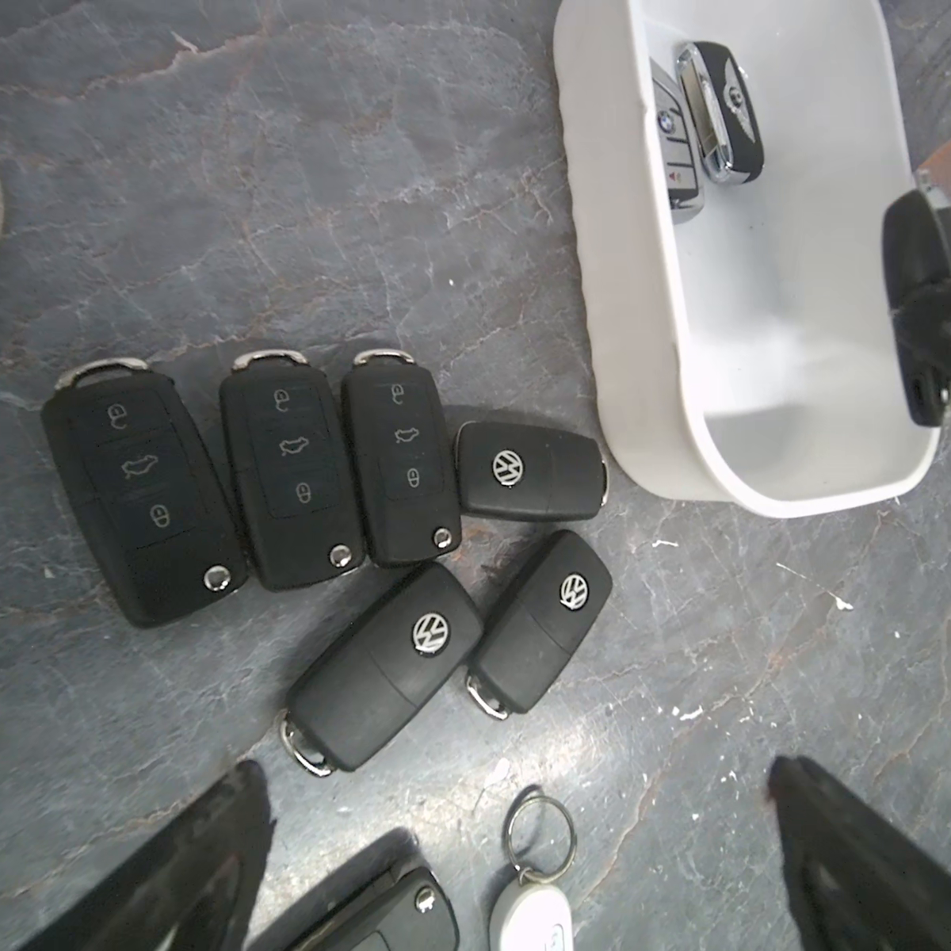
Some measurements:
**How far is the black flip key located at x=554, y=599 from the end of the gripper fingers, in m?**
0.104

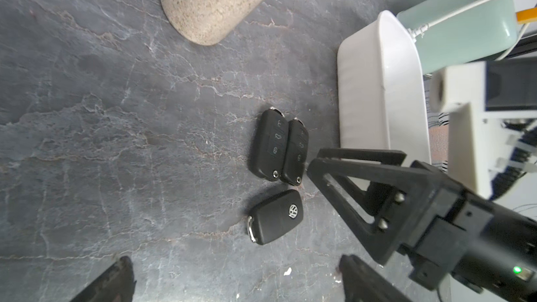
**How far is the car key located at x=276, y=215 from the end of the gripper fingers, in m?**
0.113

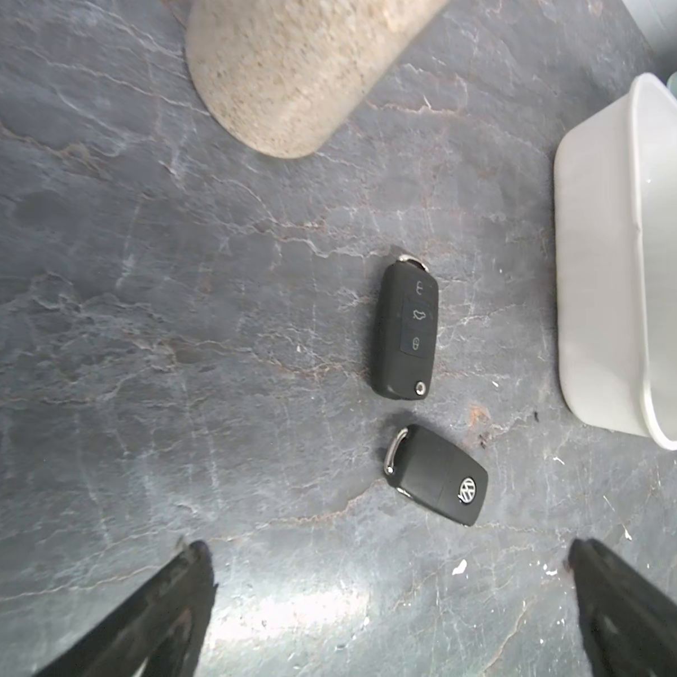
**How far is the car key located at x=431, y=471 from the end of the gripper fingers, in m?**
0.096

